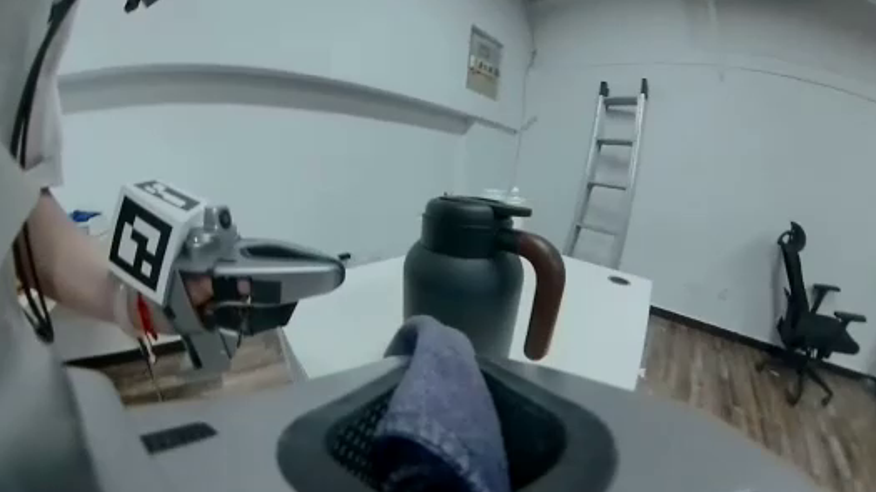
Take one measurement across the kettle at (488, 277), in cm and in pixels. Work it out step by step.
Actual span ≈ 14.7 cm
Edge pixels: (407, 257), (561, 295)
Span in pixels = √((561 − 407)² + (295 − 257)²) = 159 px
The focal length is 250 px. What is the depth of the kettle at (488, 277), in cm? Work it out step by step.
Depth = focal length × actual span ÷ span in pixels = 250 × 14.7 ÷ 159 = 23.1 cm
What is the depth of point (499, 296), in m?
0.22
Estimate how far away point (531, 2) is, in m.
2.18
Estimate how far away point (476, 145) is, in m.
2.19
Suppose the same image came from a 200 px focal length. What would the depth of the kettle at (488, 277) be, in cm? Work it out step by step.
Depth = focal length × actual span ÷ span in pixels = 200 × 14.7 ÷ 159 = 18.5 cm
